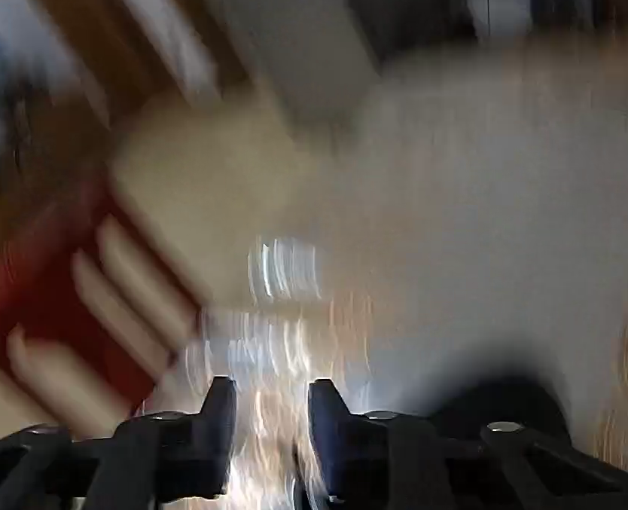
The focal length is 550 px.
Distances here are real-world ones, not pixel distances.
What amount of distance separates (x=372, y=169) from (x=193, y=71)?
2860mm

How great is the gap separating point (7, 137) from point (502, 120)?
3337 millimetres

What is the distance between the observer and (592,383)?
29.0 centimetres

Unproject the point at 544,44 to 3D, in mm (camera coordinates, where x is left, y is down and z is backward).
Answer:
(-270, -241, -579)

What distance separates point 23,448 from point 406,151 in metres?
0.545

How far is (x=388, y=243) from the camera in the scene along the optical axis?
1.615ft

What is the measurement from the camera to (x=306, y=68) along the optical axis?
7.050ft

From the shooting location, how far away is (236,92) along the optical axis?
3.203 meters

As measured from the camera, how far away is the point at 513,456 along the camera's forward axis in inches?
3.13

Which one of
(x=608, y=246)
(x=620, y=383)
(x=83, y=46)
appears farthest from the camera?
(x=83, y=46)

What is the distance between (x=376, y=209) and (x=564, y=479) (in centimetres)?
47.3

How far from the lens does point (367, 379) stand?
1.292 feet

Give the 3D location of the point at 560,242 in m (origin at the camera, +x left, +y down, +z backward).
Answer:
(-0.178, -0.008, -0.378)

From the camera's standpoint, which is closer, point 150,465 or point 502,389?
point 150,465

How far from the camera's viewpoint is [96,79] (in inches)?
130.89

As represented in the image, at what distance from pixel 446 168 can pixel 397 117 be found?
0.514ft

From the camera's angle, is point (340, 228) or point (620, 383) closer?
point (620, 383)

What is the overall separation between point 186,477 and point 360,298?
38.0 centimetres

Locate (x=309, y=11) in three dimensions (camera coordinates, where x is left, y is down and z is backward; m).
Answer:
(0.004, -0.895, -1.942)

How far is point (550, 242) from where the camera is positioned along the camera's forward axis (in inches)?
15.11

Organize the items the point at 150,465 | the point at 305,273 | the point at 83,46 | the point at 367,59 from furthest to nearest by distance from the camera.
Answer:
1. the point at 83,46
2. the point at 367,59
3. the point at 305,273
4. the point at 150,465

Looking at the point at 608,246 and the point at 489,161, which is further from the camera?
the point at 489,161

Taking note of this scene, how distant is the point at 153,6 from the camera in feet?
9.433
